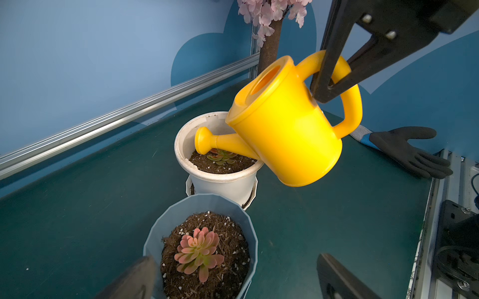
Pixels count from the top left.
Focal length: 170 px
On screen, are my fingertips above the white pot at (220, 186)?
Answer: Nope.
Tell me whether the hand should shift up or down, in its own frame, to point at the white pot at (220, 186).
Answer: The gripper should go down.
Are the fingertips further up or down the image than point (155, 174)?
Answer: The fingertips are further down in the image.
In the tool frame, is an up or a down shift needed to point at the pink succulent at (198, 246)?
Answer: The gripper should go down.
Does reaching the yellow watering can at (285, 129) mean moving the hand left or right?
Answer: Pretty sure it's right.
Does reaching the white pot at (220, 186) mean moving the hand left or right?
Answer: Pretty sure it's left.
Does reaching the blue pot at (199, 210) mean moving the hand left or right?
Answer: Pretty sure it's left.
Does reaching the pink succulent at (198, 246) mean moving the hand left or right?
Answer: Pretty sure it's left.
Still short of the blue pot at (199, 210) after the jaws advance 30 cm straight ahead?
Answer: Nope
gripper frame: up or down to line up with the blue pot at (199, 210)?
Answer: Move the gripper down.
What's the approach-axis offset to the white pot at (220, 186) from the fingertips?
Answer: That'd be 15.4 cm.
